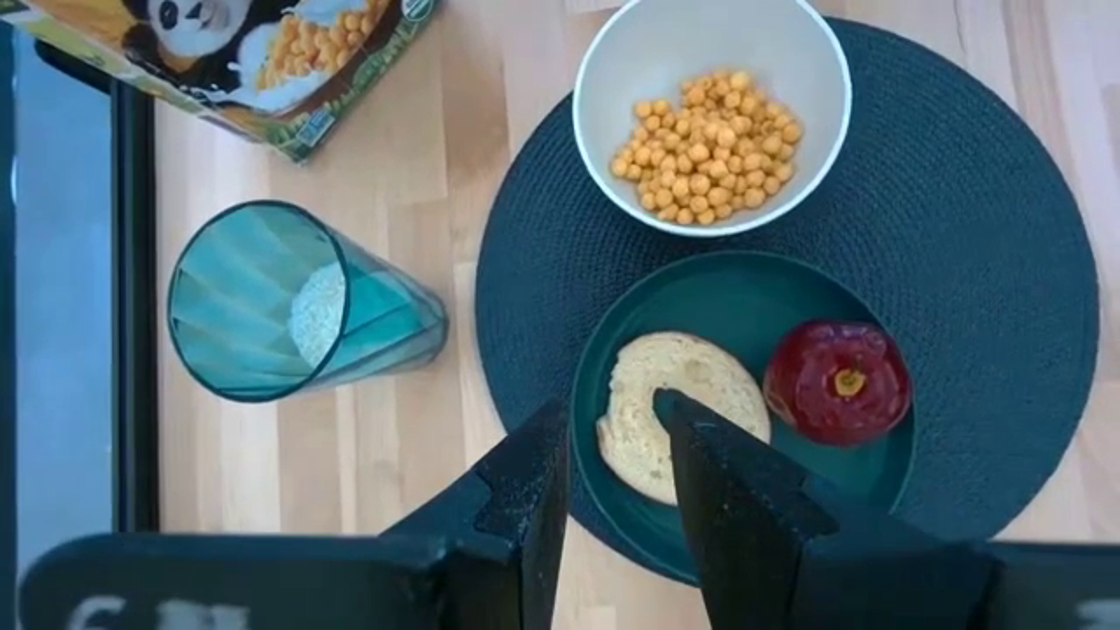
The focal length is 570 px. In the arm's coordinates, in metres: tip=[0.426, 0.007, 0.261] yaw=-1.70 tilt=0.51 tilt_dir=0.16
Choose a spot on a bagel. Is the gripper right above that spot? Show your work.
Bagel: pixel (636, 389)
Spot straight below the gripper: (647, 406)
Error right in the picture ~ -0.006 m
Error up in the picture ~ 0.010 m
Picture right, in the arm's axes = (cos(yaw), sin(yaw)) = (cos(-1.70), sin(-1.70)) = (-0.129, -0.992)
Picture up, in the arm's axes = (-sin(yaw), cos(yaw)) = (0.992, -0.129)
Move = error right * picture right + error up * picture up = -0.006 * (-0.129, -0.992) + 0.010 * (0.992, -0.129) = (0.011, 0.005) m
Target = tip + move = (0.426, 0.007) + (0.011, 0.005) = (0.437, 0.012) m
Length of the move = sqrt(0.011**2 + 0.005**2) = 0.012 m
Lined up (within 0.02 m)? 0.012 < 0.02, so yes
